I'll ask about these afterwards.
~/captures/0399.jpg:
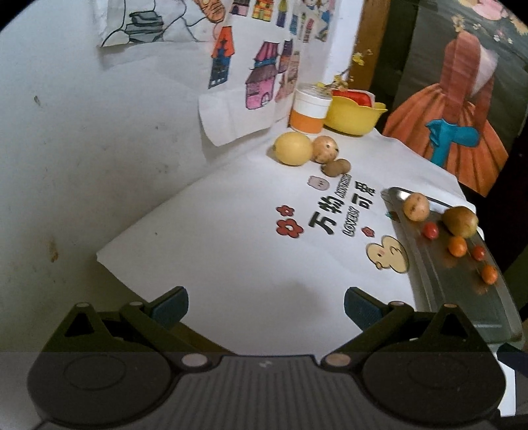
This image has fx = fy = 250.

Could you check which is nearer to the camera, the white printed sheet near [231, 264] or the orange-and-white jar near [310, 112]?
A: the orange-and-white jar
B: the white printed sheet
B
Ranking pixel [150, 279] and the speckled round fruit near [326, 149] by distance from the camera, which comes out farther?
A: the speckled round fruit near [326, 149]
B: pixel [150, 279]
A
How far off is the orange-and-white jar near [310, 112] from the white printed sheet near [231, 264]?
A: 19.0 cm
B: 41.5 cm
B
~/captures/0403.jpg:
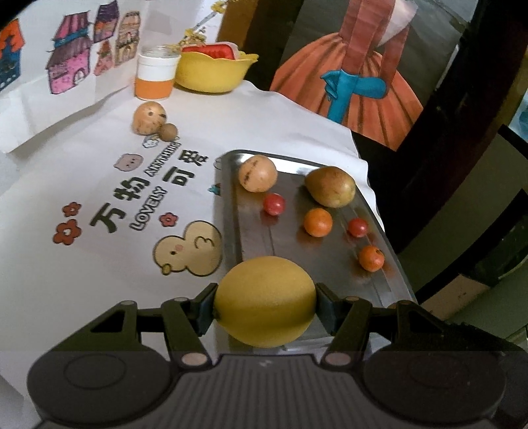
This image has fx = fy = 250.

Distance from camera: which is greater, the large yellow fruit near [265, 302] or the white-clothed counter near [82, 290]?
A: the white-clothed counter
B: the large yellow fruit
A
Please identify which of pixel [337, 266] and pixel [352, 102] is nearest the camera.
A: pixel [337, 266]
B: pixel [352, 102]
A
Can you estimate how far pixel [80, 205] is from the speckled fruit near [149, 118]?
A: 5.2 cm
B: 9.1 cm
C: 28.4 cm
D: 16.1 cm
D
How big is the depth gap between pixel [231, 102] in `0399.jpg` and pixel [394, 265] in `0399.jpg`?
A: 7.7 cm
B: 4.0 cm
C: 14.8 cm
B
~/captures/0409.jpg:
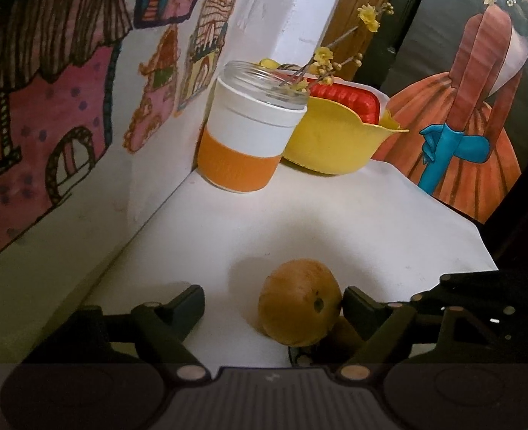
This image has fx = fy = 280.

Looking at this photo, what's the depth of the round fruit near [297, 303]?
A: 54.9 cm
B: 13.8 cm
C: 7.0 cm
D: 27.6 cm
B
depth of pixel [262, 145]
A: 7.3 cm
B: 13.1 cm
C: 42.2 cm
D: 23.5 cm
D
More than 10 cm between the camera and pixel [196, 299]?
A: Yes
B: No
A
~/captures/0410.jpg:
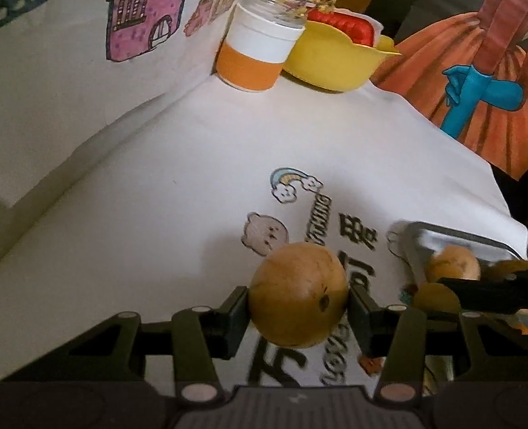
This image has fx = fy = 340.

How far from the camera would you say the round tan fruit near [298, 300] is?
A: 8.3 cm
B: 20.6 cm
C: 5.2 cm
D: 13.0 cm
D
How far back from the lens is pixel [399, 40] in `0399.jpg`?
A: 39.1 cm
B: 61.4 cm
B
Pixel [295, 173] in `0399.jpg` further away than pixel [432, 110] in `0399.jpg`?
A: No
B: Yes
A
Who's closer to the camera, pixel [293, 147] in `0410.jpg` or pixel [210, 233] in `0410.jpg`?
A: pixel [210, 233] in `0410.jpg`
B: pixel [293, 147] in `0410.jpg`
A
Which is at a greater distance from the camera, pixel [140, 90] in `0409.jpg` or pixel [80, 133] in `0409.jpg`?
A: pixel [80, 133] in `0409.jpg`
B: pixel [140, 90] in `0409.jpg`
B
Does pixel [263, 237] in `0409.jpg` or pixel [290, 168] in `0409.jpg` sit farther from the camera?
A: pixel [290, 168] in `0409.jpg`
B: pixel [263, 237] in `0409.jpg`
A
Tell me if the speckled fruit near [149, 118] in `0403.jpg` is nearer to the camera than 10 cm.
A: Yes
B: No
B
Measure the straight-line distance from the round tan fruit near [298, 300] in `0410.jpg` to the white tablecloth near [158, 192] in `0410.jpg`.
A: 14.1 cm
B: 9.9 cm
A
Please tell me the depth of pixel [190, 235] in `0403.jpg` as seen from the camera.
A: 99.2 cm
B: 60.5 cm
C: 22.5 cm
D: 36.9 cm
C
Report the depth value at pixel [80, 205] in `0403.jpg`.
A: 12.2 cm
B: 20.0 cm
B
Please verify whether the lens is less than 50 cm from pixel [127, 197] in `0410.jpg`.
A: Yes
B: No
A
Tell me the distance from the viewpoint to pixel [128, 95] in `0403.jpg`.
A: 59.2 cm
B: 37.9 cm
B
